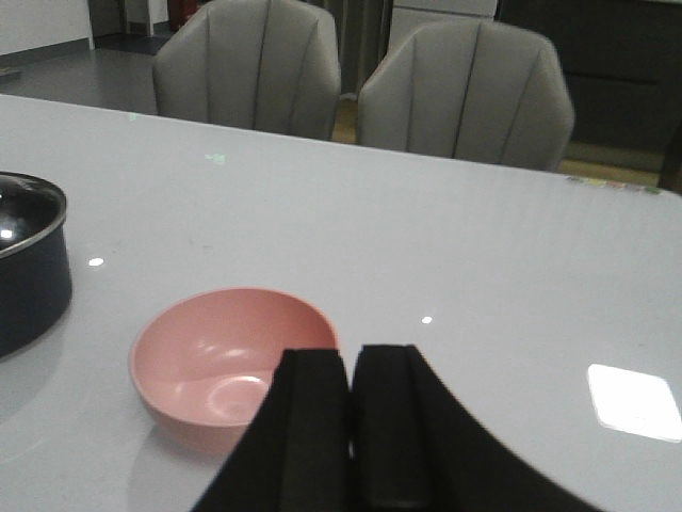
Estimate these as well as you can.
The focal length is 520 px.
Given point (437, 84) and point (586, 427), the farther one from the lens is point (437, 84).
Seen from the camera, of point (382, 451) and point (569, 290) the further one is point (569, 290).
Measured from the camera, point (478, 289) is 53.6 centimeters away.
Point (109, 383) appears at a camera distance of 38.9 centimeters.
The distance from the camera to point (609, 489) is 34.4 centimeters.
